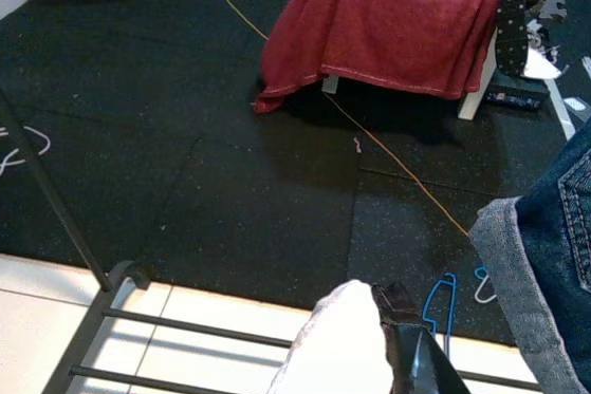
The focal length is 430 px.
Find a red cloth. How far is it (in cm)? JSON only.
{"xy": [384, 41], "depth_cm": 105.6}
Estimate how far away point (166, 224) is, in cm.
101.4
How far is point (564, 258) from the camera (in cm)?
22.7
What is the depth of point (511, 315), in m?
0.266
